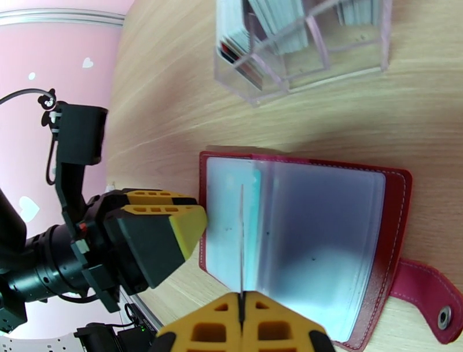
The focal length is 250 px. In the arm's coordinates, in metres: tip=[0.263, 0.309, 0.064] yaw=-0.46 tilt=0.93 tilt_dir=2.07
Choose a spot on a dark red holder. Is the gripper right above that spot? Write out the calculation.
Dark red holder: pixel (399, 197)
Spot straight below the gripper: (309, 271)
Error right in the picture ≈ 0.047 m
Error up in the picture ≈ 0.041 m
Picture right, in the arm's axes = (cos(yaw), sin(yaw)) = (cos(-0.46), sin(-0.46)) = (0.896, -0.444)
Picture up, in the arm's axes = (-sin(yaw), cos(yaw)) = (0.444, 0.896)
Move = error right × picture right + error up × picture up = 0.047 × (0.896, -0.444) + 0.041 × (0.444, 0.896) = (0.060, 0.016) m
Target = tip + move = (0.263, 0.309) + (0.060, 0.016) = (0.323, 0.325) m
Distance to move = √(0.060² + 0.016²) = 0.062 m
Lined up (within 0.02 m)? 0.062 ≥ 0.02, so no
